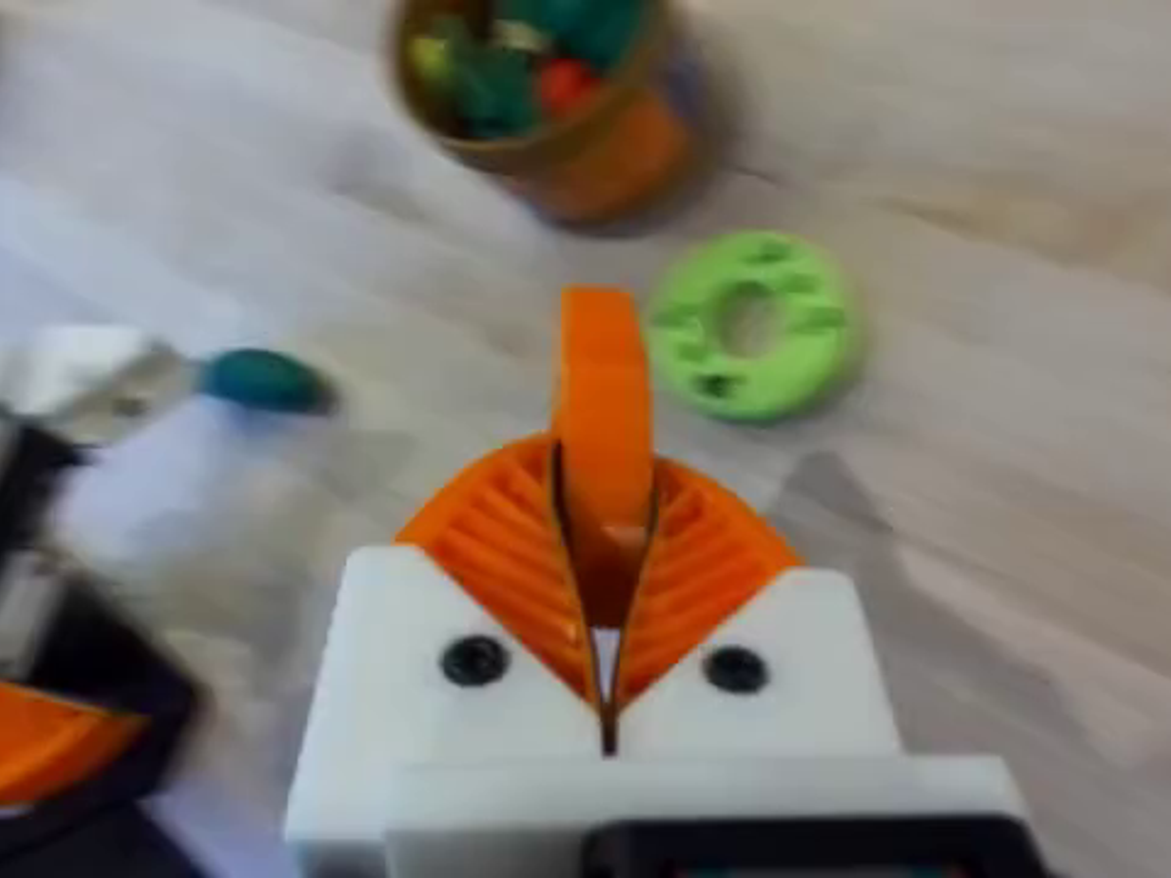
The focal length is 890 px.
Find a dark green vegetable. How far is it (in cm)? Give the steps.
Position in the image: (267, 376)
Edge pixels: (264, 411), (273, 351)
Size in pixels = sqrt((273 - 264)^2 + (411 - 351)^2) = 61 px
Physical size ≈ 3.5 cm
Distance from the camera = focal length * physical size / size in pixels = 890 * 3.5 / 61 = 51.1 cm
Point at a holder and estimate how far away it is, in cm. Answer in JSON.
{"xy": [71, 376], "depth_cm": 37.0}
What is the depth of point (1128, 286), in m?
0.376
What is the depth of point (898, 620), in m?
0.363
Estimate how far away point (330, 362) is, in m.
0.518
